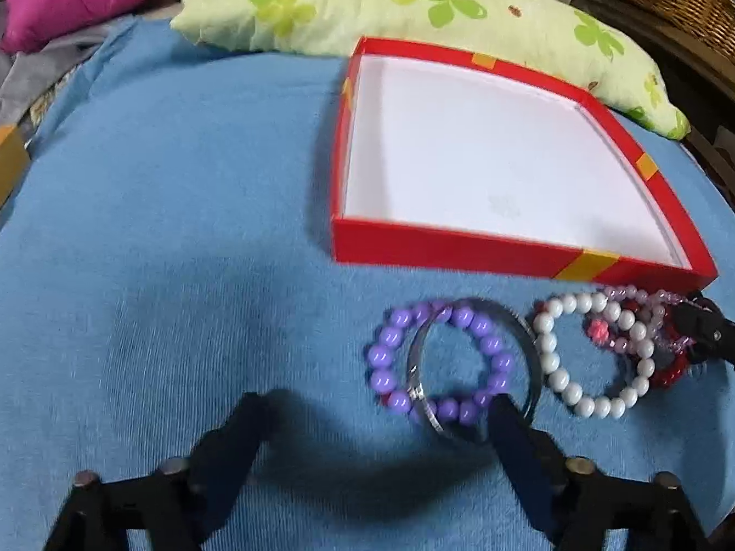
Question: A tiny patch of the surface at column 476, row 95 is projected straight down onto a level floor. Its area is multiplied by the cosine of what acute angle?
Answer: About 0 degrees

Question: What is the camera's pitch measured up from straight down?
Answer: About 34 degrees

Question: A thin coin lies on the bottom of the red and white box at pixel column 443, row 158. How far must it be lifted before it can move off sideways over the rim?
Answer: About 2 cm

